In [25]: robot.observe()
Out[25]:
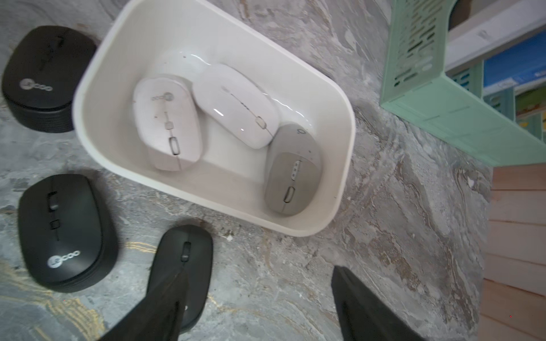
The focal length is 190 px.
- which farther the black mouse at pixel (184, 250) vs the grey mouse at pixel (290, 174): The grey mouse
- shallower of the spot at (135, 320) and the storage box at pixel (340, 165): The spot at (135, 320)
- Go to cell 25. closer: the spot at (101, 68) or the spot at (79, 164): The spot at (101, 68)
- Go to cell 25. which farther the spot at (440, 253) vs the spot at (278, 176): The spot at (440, 253)
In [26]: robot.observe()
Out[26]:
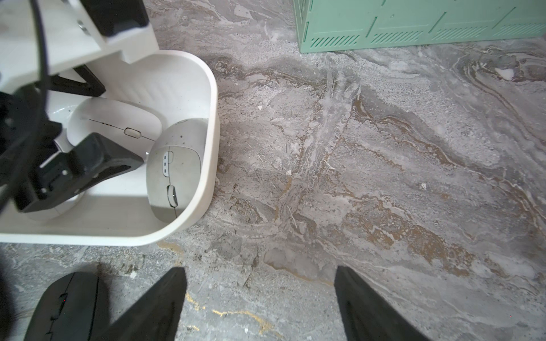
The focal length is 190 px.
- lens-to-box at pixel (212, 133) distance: 15.9 centimetres
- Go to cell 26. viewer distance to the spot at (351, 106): 23.7 centimetres
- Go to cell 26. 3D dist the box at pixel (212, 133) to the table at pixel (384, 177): 18.6 centimetres
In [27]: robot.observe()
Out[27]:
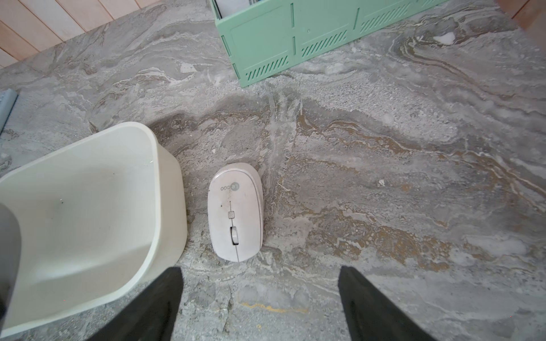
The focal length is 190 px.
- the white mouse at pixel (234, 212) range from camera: 19.4 centimetres
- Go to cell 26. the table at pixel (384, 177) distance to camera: 20.9 centimetres
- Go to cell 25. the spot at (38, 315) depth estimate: 17.2 centimetres
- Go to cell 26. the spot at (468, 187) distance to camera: 20.3 centimetres
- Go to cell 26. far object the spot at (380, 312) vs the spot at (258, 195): The spot at (258, 195)
